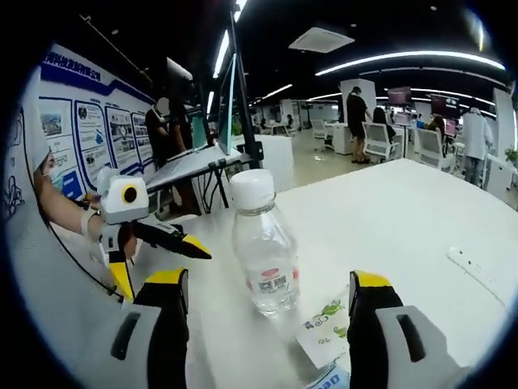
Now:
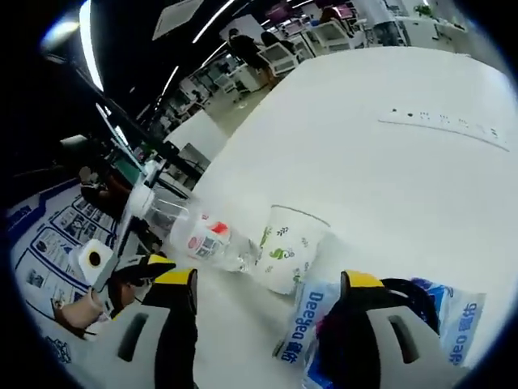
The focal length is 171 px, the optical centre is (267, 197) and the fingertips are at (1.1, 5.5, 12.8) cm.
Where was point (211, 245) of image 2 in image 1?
[280, 284]
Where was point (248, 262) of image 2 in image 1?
[280, 311]
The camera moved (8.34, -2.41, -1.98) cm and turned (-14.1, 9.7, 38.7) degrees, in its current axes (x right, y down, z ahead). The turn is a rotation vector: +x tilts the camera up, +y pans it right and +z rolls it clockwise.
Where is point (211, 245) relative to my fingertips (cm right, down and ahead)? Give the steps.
In image 1: (280, 284)
Lens distortion: too large to triangulate
Depth ≈ 17.3 cm
Right of the camera ≈ -6.0 cm
Down from the camera ≈ 5.2 cm
From the fingertips = (right, down, depth) - fingertips = (-6.0, 5.2, 17.3) - (1.1, 5.5, 12.8) = (-7.1, -0.3, 4.5) cm
Would the fingertips close on that exact spot? no
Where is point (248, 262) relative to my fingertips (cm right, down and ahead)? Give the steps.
In image 1: (280, 311)
Lens distortion: too large to triangulate
Depth ≈ 22.2 cm
Right of the camera ≈ -2.6 cm
Down from the camera ≈ 9.0 cm
From the fingertips = (right, down, depth) - fingertips = (-2.6, 9.0, 22.2) - (1.1, 5.5, 12.8) = (-3.7, 3.5, 9.4) cm
Would the fingertips close on that exact spot? no
